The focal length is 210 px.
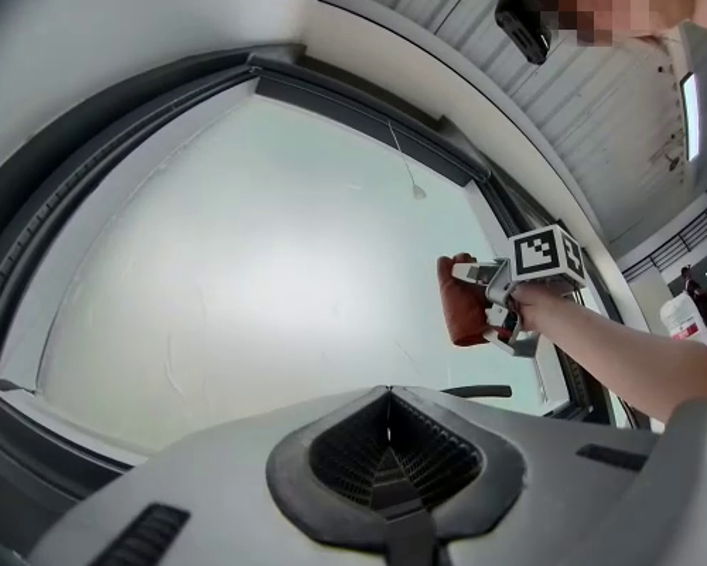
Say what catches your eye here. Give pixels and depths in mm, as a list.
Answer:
- cloth (463, 303): 296 mm

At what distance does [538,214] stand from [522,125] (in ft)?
3.079

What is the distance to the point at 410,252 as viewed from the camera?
37.1 centimetres

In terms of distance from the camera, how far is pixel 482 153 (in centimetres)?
122.8

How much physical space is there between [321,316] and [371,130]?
59.1 cm

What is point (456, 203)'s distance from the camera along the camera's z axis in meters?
0.606

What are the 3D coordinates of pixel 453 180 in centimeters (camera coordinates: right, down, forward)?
(35.8, -38.1, 68.0)

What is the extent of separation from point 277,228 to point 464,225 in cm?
49.7

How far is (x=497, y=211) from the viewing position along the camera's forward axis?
0.556 metres

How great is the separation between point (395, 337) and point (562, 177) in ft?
7.806

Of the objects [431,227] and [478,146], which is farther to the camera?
[478,146]

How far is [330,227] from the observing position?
32.4cm

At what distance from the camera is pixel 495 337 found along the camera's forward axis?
0.232 meters

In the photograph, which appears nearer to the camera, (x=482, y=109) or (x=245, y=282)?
(x=245, y=282)

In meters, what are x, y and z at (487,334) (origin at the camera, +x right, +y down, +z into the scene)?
(0.177, 0.071, 0.247)

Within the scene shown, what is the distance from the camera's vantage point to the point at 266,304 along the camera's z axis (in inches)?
8.87

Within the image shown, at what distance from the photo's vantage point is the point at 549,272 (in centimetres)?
17.2

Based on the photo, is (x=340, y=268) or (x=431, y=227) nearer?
(x=340, y=268)
